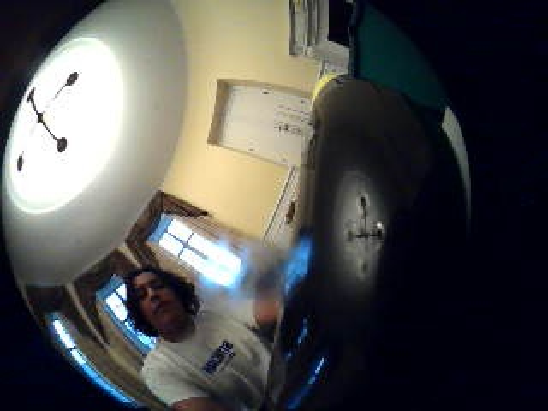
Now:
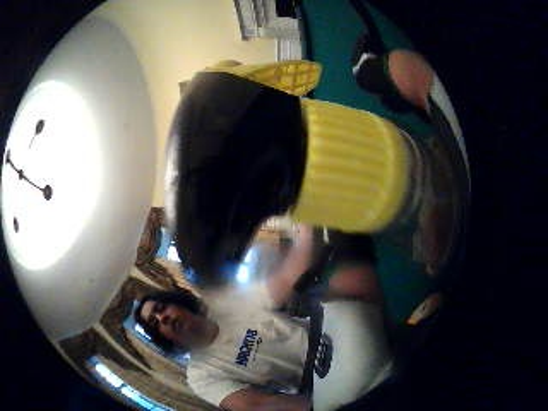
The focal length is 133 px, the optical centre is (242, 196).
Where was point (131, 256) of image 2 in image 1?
[124, 230]
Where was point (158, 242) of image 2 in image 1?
[154, 226]
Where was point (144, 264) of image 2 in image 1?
[134, 243]
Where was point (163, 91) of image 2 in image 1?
[201, 83]
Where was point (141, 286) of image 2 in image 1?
[123, 263]
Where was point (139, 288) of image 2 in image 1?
[121, 264]
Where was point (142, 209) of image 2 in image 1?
[149, 190]
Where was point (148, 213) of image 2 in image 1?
[153, 195]
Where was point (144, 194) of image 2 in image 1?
[155, 176]
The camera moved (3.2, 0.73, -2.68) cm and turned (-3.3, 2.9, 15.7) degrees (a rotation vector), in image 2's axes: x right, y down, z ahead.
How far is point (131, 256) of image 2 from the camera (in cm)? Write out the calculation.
In image 1: (124, 230)
Lens distortion: too large to triangulate
Depth by eye ≈ 240.1 cm
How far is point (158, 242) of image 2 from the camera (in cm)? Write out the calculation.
In image 1: (154, 226)
Lens distortion: too large to triangulate
Depth by eye ≈ 256.9 cm
